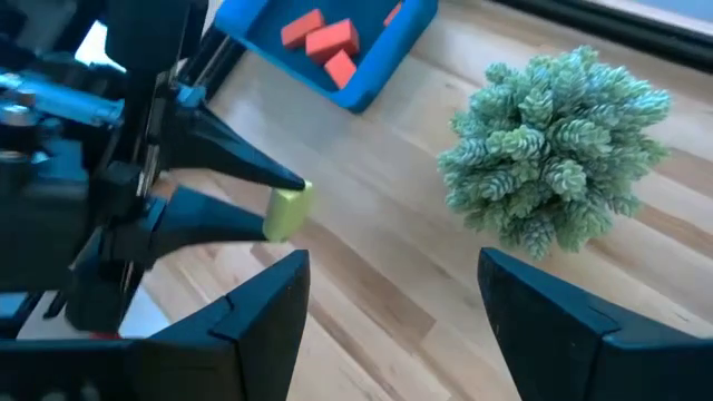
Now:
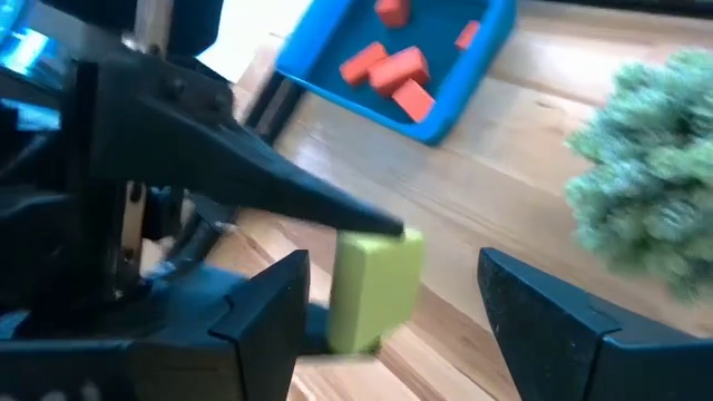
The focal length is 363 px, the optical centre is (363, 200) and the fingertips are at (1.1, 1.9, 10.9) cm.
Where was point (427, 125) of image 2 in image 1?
[348, 94]
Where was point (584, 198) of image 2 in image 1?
[448, 167]
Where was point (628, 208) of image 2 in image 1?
[476, 177]
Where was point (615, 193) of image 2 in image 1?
[466, 164]
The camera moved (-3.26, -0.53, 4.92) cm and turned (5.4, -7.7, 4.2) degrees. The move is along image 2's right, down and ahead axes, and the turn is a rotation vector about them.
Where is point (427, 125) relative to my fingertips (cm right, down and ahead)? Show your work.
Same point in image 1: (348, 94)
Lens distortion: small
Corrected for the turn = (348, 94) rotated by (-5.4, 7.7, -4.2) degrees = (390, 130)
Shift in x = 390 - 427 = -37 px
Pixels from centre = 390 - 363 = 27 px
Depth = (focal length * move right - pixels from centre * move ahead) / shift = (363 * (-3.26) - 27 * 4.92) / (-37) = (-1183.38 - 132.84) / (-37) = -1316.22 / (-37) = 35.6 cm
Right of the camera = (x - centre x) * depth / focal length = (427 - 363) * 35.6 / 363 = 6.3 cm
Down from the camera = (y - centre y) * depth / focal length = (125 - 200) * 35.6 / 363 = -7.4 cm
From the fingertips = (right, down, depth) - fingertips = (6.3, -7.4, 35.6) - (1.1, 1.9, 10.9) = (5.2, -9.3, 24.7) cm
Between the fingers? no
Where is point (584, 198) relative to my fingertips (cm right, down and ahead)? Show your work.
Same point in image 1: (448, 167)
Lens distortion: small
Corrected for the turn = (448, 167) rotated by (-5.4, 7.7, -4.2) degrees = (499, 192)
Shift in x = 499 - 584 = -85 px
Pixels from centre = 499 - 363 = 136 px
Depth = (focal length * move right - pixels from centre * move ahead) / shift = (363 * (-3.26) - 136 * 4.92) / (-85) = (-1183.38 - 669.12) / (-85) = -1852.5 / (-85) = 21.8 cm
Right of the camera = (x - centre x) * depth / focal length = (584 - 363) * 21.8 / 363 = 13.3 cm
Down from the camera = (y - centre y) * depth / focal length = (198 - 200) * 21.8 / 363 = -0.1 cm
From the fingertips = (right, down, depth) - fingertips = (13.3, -0.1, 21.8) - (1.1, 1.9, 10.9) = (12.2, -2.0, 10.9) cm
Between the fingers? no
